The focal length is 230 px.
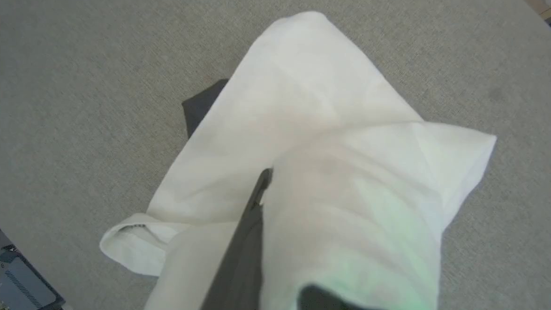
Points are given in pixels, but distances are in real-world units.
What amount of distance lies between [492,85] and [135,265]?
0.961 ft

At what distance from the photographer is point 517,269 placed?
0.17 meters

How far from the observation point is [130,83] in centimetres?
16.9

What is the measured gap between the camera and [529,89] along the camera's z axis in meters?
0.18

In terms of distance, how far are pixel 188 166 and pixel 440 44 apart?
0.695 feet

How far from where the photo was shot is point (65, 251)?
176mm

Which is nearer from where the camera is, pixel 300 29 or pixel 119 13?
pixel 300 29

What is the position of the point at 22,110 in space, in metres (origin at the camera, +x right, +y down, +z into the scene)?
(-0.206, -0.036, 0.175)

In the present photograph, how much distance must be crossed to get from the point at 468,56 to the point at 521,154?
87mm

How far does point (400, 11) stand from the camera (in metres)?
0.18

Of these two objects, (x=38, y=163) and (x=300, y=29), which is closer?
(x=300, y=29)

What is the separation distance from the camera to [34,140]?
175 millimetres

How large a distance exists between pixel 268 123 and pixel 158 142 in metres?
0.09

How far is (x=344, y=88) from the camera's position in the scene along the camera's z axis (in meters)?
0.15

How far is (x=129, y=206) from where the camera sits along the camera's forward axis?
0.554 feet

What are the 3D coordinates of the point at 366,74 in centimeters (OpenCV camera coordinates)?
(5.9, -5.2, 14.9)

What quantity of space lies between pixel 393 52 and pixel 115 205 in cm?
24.1

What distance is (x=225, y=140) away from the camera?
147mm

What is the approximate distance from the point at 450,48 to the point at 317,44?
120 mm

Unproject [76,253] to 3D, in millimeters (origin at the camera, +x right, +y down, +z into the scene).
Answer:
(-159, 79, 176)

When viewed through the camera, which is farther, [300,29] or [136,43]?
[136,43]
